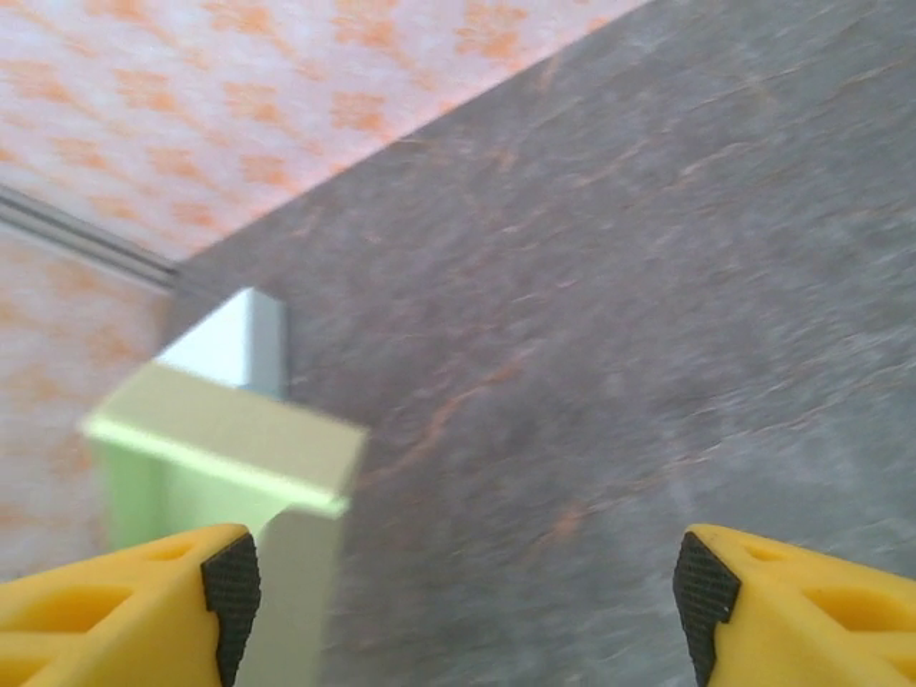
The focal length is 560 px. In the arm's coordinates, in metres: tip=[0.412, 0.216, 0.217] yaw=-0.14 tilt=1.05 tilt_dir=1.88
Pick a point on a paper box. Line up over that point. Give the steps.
Paper box: at (215, 430)
Where the gripper would land: (751, 581)
Gap right in the picture ≈ -0.147 m
Gap up in the picture ≈ 0.054 m
Picture right, in the arm's axes = (cos(yaw), sin(yaw)) = (cos(-0.14), sin(-0.14)) = (0.990, -0.140)
Picture up, in the arm's axes = (-sin(yaw), cos(yaw)) = (0.140, 0.990)
Move = gap right · picture right + gap up · picture up = -0.147 · (0.990, -0.140) + 0.054 · (0.140, 0.990) = (-0.138, 0.074) m
Goal = tip + move = (0.412, 0.216) + (-0.138, 0.074) = (0.274, 0.290) m
Distance to move = √((-0.138)² + 0.074²) = 0.157 m
Lined up before the move (within 0.02 m)? 0.157 ≥ 0.02, so no
